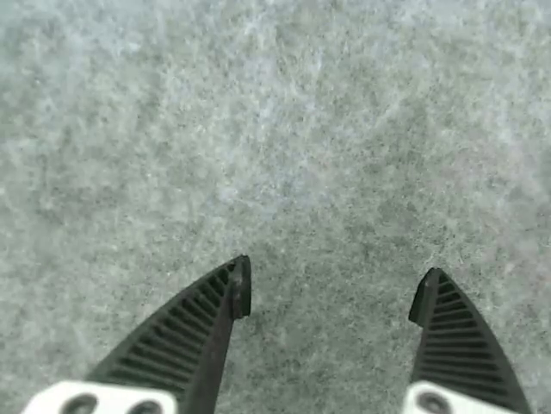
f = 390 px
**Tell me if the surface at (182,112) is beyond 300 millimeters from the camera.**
No

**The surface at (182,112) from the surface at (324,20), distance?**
Roughly 6.2 centimeters

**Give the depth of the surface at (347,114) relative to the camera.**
Roughly 14.2 centimeters

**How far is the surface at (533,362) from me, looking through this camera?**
Roughly 15.9 centimeters

